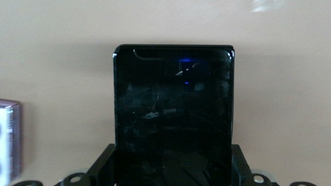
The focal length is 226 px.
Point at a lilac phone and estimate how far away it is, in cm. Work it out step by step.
Location: (8, 141)
Endpoints: (10, 100), (10, 182)
Apparent size = 182 − 100 = 82 px
Physical size ≈ 8.3 cm
Distance = focal length × physical size ÷ apparent size = 226 × 8.3 ÷ 82 = 22.9 cm
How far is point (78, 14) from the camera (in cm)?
20.2
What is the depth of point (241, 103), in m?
0.217
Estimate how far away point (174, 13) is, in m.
0.202
